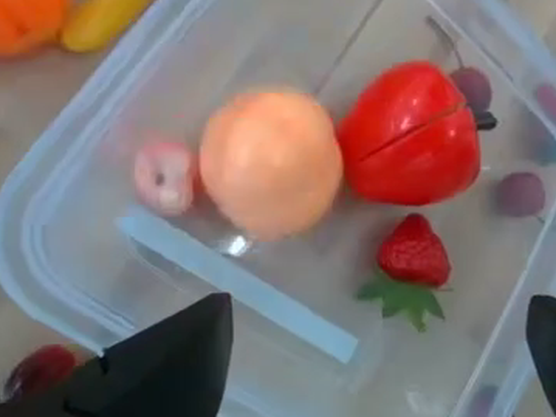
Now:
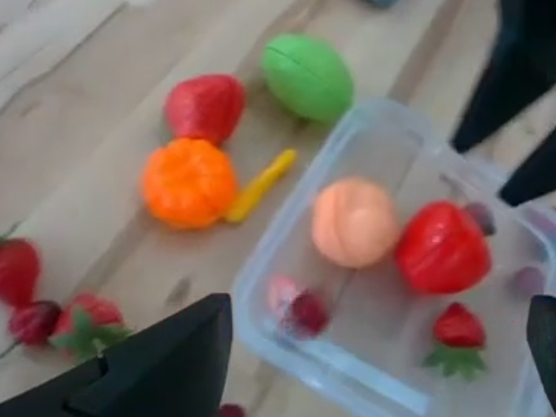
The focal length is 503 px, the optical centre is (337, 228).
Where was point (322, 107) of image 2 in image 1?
out of view
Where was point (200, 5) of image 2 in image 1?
out of view
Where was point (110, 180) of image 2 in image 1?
out of view
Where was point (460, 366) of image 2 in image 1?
[408, 308]
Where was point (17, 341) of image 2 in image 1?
out of view
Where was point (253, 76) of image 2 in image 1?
out of view
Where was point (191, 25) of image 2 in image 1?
out of view
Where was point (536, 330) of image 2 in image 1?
on the gripper
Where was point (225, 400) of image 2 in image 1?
[48, 337]
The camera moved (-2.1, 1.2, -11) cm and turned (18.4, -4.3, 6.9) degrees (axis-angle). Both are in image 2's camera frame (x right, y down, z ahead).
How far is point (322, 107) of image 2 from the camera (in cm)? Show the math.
In image 1: out of view, so can't triangulate
Estimated depth ≈ 33.4 cm
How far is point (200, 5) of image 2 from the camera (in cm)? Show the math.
In image 1: out of view, so can't triangulate
Estimated depth ≈ 36.9 cm
